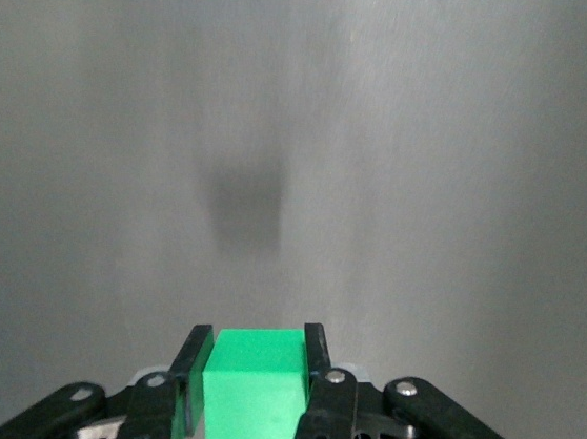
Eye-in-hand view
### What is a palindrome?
A palindrome is a word or phrase that reads the same forwards and backwards, such as "level".

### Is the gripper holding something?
Yes, it is.

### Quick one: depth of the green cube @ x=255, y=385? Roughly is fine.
Estimated at 133 mm.

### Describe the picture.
A black robot gripper holds a bright green block between its fingers in front of a plain, metallic-looking grey surface.

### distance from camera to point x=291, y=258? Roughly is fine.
About 246 mm from the camera.

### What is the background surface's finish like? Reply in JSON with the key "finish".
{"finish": "smooth, dull metallic grey with blurry reflections"}

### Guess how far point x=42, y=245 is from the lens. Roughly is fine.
Roughly 245 mm.

